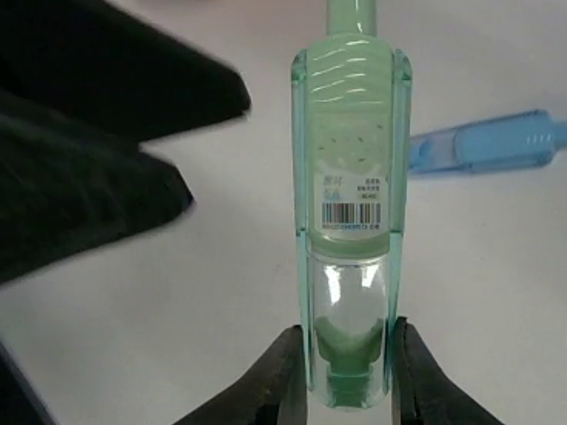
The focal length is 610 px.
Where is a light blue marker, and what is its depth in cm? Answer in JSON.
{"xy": [521, 140], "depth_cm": 29.3}
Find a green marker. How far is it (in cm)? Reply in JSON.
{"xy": [350, 79], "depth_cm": 13.0}
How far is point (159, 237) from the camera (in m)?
0.40
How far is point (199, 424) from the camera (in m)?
0.09
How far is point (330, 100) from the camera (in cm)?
13.1
